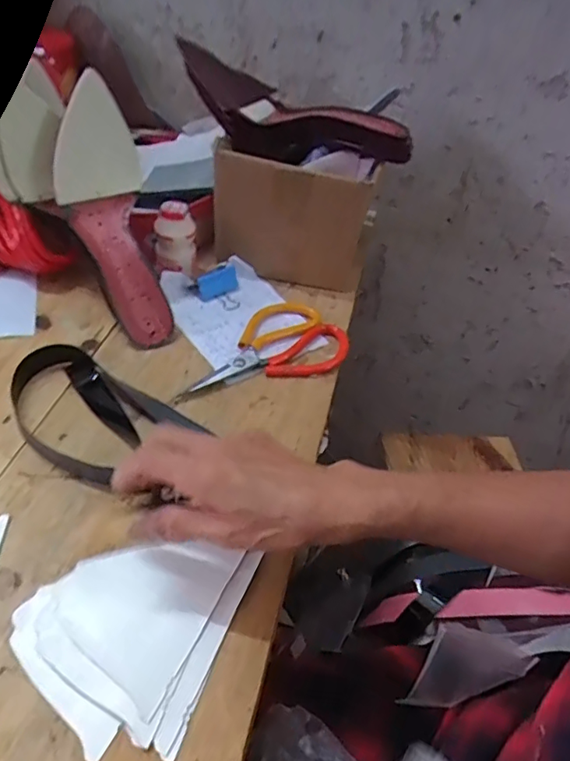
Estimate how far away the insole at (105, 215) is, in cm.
55.6
